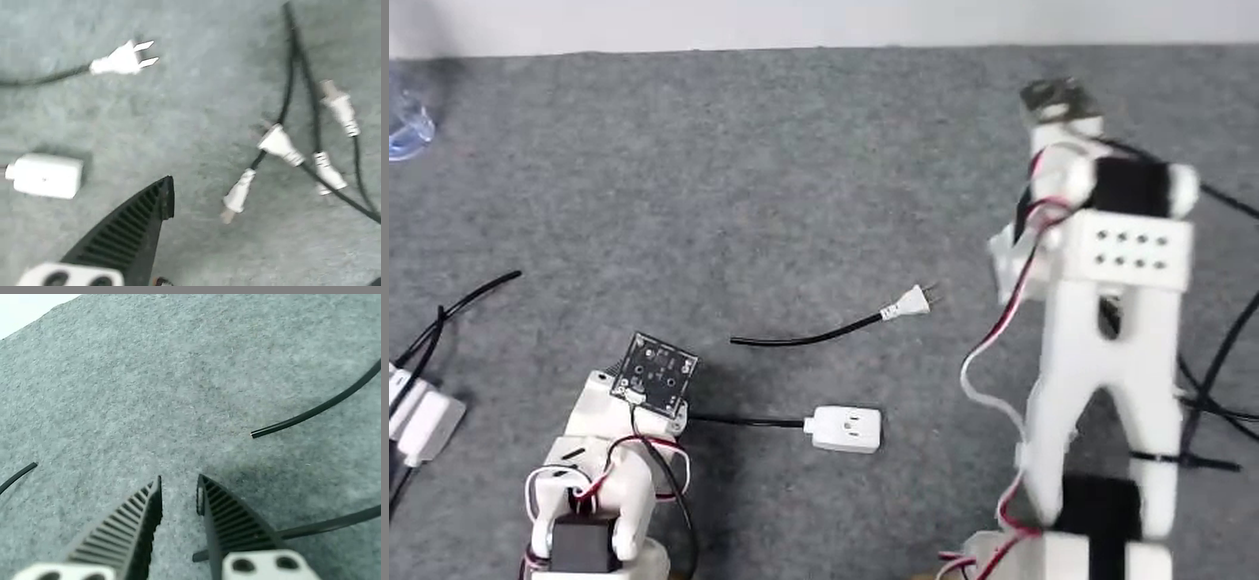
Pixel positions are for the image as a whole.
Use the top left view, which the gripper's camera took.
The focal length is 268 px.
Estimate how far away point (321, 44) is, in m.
0.23
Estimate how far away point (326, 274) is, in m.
0.29
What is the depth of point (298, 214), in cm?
27.2
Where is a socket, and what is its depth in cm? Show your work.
Location: (44, 175)
Endpoints: (40, 195), (46, 153)
Apparent size = √((46 − 40)² + (195 − 153)²) = 42 px
Actual size ≈ 3.9 cm
Depth = focal length × actual size ÷ apparent size = 268 × 3.9 ÷ 42 = 24.9 cm
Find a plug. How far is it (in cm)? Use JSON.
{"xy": [121, 59], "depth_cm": 22.9}
